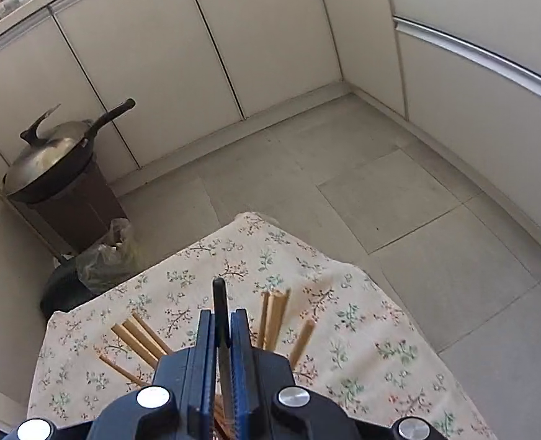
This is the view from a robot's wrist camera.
estimated depth of pixel <18, 238> = 98.2 cm
pixel <43, 239> z distance from camera = 91.6 cm
estimated depth of pixel <134, 206> = 129.2 cm
